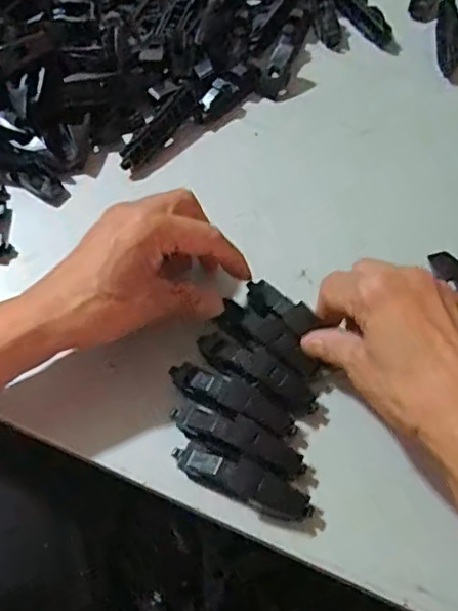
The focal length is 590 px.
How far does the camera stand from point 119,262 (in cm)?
31.5

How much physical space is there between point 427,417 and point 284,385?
98mm

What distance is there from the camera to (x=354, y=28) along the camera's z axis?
512 millimetres

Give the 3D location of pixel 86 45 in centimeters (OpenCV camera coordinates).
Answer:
(-10.7, -19.5, 45.5)

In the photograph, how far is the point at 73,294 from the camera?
31.0 cm

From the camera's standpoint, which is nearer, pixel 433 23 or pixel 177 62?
pixel 177 62

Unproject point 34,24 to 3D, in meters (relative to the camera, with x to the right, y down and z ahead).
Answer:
(-0.146, -0.210, 0.454)

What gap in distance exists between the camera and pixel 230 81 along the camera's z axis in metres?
0.47

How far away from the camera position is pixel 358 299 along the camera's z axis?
0.30 meters

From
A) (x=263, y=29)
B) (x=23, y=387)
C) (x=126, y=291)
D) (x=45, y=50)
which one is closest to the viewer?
(x=126, y=291)

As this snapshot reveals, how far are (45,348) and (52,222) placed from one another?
0.14 metres

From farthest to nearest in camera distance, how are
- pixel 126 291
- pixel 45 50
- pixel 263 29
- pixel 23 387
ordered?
pixel 263 29, pixel 45 50, pixel 23 387, pixel 126 291

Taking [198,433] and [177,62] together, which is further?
[177,62]

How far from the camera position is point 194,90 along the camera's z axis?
18.10 inches

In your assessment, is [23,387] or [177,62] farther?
[177,62]

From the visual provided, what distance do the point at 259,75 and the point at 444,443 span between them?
332 millimetres

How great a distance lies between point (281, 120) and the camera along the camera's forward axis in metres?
0.47

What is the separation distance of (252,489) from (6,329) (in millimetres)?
153

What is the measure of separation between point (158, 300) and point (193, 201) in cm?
7.3

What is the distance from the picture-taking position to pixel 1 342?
0.30 meters

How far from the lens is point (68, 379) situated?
1.203 ft

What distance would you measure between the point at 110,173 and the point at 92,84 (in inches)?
2.74

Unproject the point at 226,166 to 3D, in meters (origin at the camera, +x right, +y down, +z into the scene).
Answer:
(-0.002, -0.106, 0.461)
